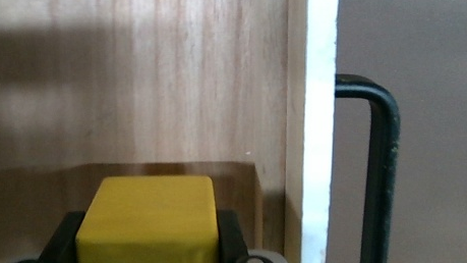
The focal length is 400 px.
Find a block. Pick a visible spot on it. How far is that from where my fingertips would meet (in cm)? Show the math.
Where the fingertips would meet: at (150, 228), depth ≈ 16.4 cm
Block: at (148, 237), depth ≈ 11.7 cm
Ahead = object depth - fingertip depth = 11.7 - 16.4 = -4.7 cm
Right of the fingertips ≈ 0.2 cm
Down from the fingertips ≈ -1.5 cm
Straight-line distance = sqrt(ahead^2 + right^2 + down^2) = sqrt((-4.7)^2 + 0.2^2 + (-1.5)^2) = 4.9 cm
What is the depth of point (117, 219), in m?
0.127
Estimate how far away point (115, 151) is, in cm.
15.9
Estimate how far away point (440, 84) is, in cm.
29.1
